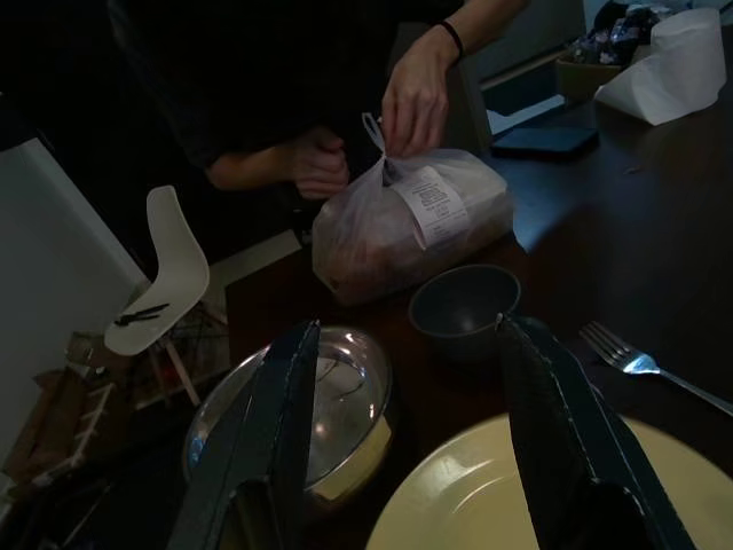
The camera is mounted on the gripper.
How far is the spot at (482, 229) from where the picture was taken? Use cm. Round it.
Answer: 52 centimetres.
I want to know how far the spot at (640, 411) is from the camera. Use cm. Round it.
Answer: 31 centimetres.
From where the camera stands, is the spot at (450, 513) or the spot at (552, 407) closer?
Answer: The spot at (552, 407).
